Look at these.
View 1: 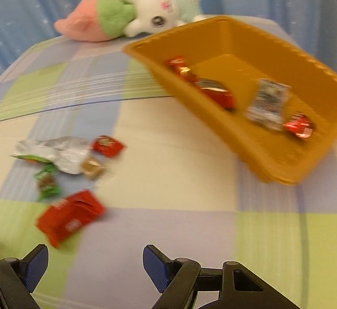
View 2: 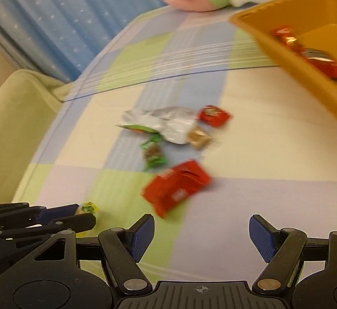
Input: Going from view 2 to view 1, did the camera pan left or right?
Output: right
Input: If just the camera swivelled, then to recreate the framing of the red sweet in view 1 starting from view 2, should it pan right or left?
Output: right
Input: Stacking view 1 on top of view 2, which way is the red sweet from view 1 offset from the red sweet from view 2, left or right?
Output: left
